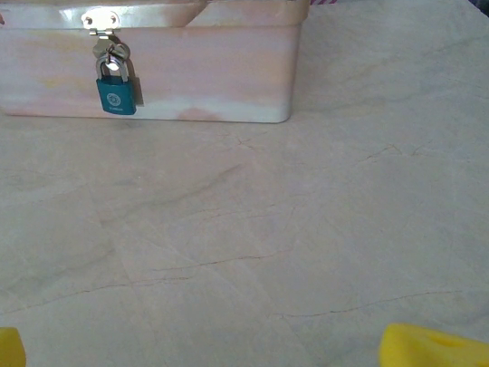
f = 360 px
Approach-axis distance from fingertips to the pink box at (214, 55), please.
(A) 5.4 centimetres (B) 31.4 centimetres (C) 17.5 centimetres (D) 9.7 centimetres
(C) 17.5 centimetres
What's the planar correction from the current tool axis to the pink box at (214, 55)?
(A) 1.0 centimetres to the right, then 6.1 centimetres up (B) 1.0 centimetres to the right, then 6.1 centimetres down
(A) 1.0 centimetres to the right, then 6.1 centimetres up
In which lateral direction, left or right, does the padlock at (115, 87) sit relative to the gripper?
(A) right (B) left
(B) left
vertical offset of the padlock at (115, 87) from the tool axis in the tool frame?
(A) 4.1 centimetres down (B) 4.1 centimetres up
(B) 4.1 centimetres up
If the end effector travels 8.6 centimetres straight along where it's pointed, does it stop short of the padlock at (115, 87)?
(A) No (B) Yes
(B) Yes
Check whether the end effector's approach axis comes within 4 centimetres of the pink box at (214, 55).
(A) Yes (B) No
(B) No
